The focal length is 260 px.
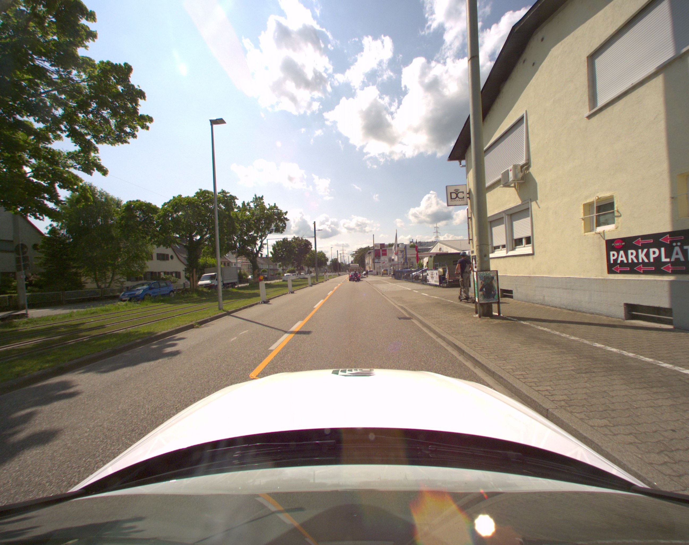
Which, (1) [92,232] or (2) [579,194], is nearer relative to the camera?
(2) [579,194]

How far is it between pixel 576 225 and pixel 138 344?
11614mm

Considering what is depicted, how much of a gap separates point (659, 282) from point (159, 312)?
675 inches

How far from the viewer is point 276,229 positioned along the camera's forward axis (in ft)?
136

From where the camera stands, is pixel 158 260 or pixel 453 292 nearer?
pixel 453 292

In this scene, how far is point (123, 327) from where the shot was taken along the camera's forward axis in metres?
8.58

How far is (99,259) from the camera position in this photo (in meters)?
22.9

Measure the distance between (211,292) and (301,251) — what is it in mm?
47857

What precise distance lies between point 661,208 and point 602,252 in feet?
4.77

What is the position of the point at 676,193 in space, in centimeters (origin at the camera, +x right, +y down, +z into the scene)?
(609, -141, 480)

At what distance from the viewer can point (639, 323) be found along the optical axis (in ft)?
17.5

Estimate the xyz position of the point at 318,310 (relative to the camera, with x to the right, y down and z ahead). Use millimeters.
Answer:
(-1216, 1539, 10068)

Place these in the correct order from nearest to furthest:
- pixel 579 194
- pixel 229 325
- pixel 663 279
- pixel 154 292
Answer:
pixel 663 279
pixel 579 194
pixel 229 325
pixel 154 292

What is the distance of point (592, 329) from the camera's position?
519 centimetres

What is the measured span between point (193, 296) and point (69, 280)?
10.6 meters

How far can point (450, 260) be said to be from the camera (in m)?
22.0

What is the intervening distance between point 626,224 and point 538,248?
2.71 m

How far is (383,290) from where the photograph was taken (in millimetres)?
19166

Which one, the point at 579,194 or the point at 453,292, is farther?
the point at 453,292

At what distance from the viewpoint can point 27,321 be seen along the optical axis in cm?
1049

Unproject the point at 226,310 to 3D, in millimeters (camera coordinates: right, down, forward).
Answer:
(-5297, 1704, 11132)

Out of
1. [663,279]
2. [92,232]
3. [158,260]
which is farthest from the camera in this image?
[158,260]

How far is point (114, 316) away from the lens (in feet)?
37.5
